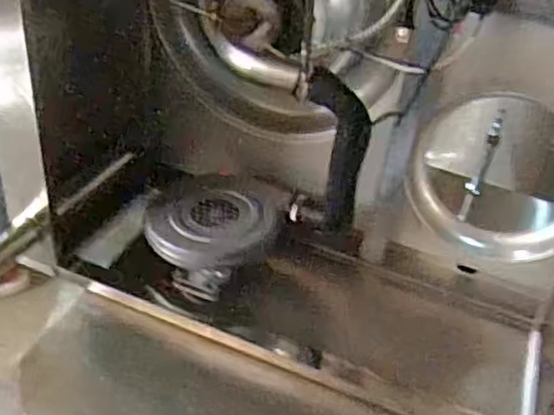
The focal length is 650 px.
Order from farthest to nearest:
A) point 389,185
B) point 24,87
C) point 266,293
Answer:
point 266,293, point 389,185, point 24,87

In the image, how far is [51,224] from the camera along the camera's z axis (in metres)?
1.041

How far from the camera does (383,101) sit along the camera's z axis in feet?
3.300

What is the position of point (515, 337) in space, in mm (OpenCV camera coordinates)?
(408, 223, 1099)

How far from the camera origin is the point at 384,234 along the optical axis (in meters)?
1.163

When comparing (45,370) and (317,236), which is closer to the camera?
(45,370)

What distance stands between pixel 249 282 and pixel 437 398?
39.3 cm

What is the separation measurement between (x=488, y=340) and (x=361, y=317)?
0.229 meters

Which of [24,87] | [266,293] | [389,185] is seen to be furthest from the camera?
[266,293]

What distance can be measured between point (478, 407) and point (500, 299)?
0.190 metres

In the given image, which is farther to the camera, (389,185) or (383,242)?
(383,242)

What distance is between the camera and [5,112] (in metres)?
0.928

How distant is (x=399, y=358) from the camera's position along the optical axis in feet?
3.908

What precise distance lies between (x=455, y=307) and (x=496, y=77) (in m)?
0.429

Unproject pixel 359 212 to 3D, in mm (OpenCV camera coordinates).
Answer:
(144, 8, 1138)

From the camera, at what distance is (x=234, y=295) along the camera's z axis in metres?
1.138

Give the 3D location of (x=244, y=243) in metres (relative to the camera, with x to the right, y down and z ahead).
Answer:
(-0.056, 0.063, 1.128)

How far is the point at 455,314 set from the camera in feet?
3.810

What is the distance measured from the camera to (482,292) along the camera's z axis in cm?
114.3

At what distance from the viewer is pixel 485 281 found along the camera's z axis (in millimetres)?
1141

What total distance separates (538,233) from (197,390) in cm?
60.3

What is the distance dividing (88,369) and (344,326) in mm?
471
